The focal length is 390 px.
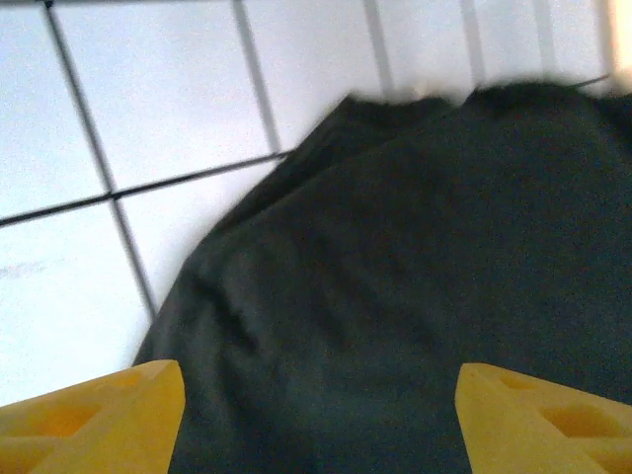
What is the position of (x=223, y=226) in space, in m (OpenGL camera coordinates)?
(-0.055, 0.008, -0.238)

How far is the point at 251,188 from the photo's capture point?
246 mm

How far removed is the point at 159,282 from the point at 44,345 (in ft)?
0.207

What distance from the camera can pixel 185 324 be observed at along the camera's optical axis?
22.5 centimetres

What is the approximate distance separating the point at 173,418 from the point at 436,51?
1.046 ft

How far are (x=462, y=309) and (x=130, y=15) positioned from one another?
27.2cm

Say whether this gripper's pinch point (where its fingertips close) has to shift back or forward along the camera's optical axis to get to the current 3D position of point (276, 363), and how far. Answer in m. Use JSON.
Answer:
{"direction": "forward", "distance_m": 0.144}

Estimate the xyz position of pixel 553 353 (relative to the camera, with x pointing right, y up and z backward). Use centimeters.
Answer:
(16.5, -7.8, -26.7)

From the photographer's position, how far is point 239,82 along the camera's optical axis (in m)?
0.238

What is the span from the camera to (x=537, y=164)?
30.3cm

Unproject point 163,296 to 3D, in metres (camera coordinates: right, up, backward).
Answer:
(-0.087, -0.033, -0.226)

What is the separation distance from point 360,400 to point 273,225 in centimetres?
12.3

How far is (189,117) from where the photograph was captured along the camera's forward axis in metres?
0.226

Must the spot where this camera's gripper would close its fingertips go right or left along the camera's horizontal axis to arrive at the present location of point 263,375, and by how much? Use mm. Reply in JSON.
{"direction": "left", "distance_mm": 32}

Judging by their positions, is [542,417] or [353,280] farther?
[353,280]

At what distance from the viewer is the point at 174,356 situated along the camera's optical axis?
8.69 inches

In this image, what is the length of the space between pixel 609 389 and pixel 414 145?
0.213 metres

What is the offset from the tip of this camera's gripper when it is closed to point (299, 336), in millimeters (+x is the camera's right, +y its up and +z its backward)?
(-10, -26, -150)

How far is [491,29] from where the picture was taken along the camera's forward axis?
0.336 metres

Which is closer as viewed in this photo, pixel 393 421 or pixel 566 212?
pixel 393 421

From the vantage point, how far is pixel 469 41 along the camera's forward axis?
0.324 m

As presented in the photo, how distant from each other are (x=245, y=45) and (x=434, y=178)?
160mm

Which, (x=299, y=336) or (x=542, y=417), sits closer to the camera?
(x=542, y=417)

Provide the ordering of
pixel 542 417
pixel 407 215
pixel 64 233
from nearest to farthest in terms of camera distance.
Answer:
pixel 542 417
pixel 64 233
pixel 407 215

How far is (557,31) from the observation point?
37.7 centimetres

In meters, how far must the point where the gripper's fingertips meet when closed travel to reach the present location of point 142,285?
0.160

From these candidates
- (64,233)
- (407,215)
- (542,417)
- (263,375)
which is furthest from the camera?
(407,215)
